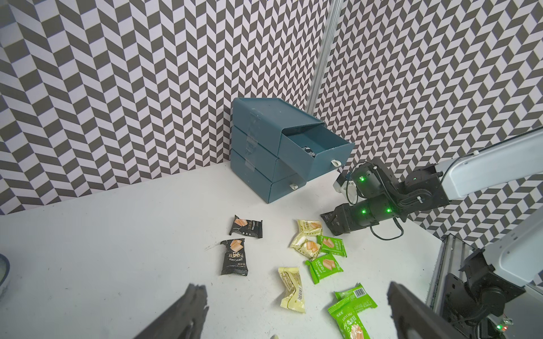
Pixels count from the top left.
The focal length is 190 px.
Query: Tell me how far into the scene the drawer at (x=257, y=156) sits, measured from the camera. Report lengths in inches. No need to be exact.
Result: 21 inches.
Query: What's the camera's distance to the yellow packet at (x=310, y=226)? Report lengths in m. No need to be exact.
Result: 0.53 metres.
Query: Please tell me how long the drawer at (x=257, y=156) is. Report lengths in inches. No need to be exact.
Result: 8 inches.
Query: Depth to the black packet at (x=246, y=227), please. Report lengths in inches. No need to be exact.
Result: 19 inches.
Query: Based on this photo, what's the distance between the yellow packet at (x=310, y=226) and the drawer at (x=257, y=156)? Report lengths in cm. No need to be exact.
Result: 24 centimetres.
